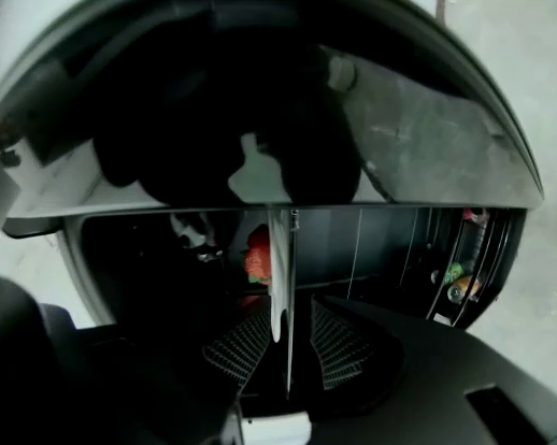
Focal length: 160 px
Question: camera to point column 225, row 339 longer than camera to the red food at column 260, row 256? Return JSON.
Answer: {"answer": false}

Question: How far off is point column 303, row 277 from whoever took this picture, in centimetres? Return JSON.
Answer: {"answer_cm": 39.1}

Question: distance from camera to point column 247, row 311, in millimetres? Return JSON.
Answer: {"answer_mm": 84}

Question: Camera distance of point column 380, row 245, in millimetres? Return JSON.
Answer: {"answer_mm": 390}

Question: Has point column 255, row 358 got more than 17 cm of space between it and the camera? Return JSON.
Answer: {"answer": false}

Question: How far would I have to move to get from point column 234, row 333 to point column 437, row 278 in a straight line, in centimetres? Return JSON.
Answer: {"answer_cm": 61.0}

